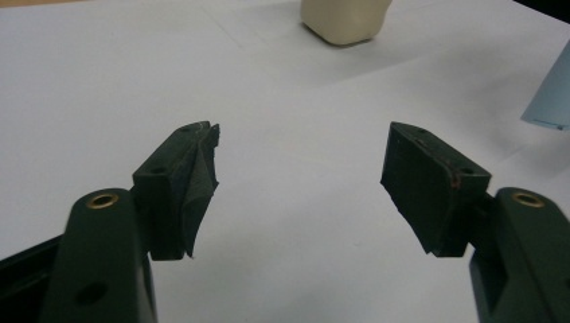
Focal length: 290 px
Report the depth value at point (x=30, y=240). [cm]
15.8 cm

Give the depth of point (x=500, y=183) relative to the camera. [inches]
9.1 in

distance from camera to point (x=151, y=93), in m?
0.247 m

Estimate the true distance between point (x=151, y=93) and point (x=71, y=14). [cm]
16.8 cm

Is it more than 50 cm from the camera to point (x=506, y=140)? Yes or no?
no

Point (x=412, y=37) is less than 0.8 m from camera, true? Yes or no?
yes

